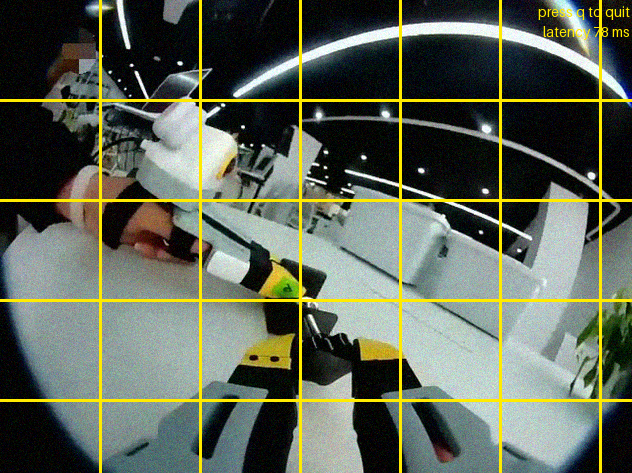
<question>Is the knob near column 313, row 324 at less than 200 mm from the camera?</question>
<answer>yep</answer>
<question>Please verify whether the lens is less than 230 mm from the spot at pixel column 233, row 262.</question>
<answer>yep</answer>
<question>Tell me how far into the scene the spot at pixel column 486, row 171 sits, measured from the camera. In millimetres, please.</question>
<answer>2836 mm</answer>
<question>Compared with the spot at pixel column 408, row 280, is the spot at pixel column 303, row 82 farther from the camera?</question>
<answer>yep</answer>
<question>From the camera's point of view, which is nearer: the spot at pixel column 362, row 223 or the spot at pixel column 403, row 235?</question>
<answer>the spot at pixel column 403, row 235</answer>
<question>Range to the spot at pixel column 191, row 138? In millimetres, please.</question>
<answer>112 mm</answer>
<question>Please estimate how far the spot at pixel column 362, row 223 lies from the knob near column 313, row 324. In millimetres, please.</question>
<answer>748 mm</answer>
